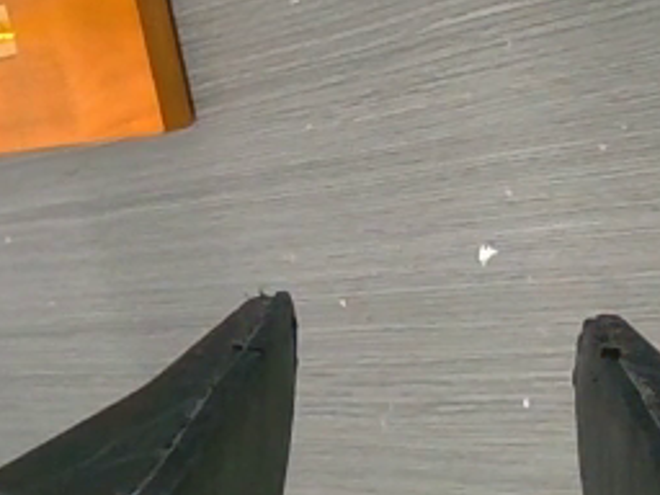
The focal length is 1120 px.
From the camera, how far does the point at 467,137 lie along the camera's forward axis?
0.426 m

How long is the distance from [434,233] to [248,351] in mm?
333

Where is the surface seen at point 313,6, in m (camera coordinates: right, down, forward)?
(-0.006, -0.099, 0.457)

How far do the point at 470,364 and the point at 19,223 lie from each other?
0.293 meters

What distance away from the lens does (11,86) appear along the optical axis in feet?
1.858

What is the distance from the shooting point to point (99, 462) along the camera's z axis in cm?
9.2

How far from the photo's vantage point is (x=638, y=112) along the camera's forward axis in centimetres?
37.7

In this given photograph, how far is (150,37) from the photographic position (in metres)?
0.499

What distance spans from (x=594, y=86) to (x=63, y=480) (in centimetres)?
32.6

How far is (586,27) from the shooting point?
38.0 centimetres

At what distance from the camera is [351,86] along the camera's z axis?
0.455m

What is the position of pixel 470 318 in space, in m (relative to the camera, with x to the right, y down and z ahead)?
(0.058, 0.028, 0.449)

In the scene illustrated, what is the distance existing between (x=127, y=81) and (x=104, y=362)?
0.175 m

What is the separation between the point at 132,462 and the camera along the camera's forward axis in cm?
9.2

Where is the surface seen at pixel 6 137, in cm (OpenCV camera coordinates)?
(-16.1, -5.6, 58.0)

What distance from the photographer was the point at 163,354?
1.907ft

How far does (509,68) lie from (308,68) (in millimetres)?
98
